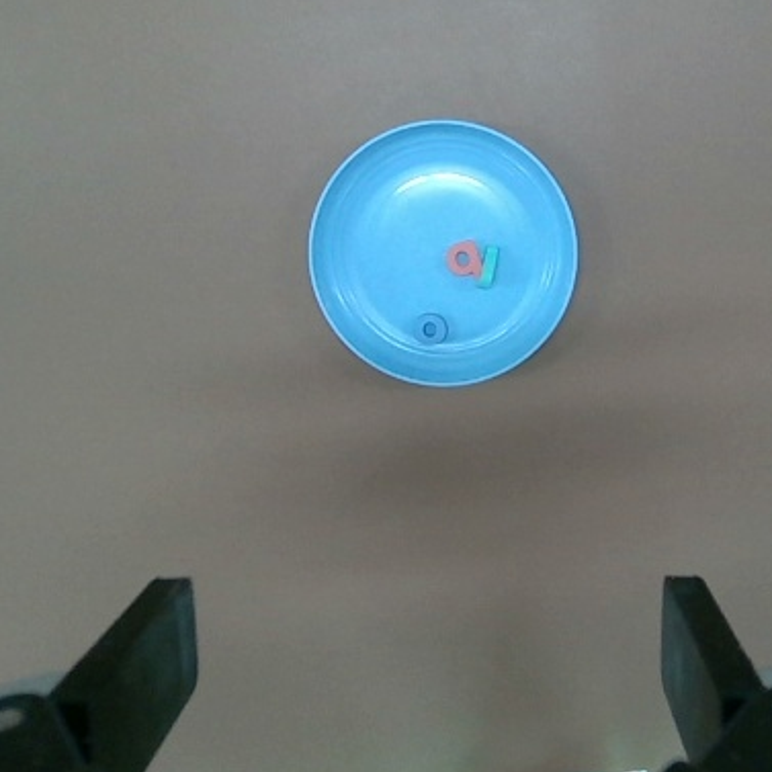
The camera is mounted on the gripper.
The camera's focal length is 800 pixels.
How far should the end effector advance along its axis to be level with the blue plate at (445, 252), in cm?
44.5 cm
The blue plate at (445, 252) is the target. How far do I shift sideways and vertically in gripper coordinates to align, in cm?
1.8 cm to the left and 5.4 cm up
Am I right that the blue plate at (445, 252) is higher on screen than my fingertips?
yes
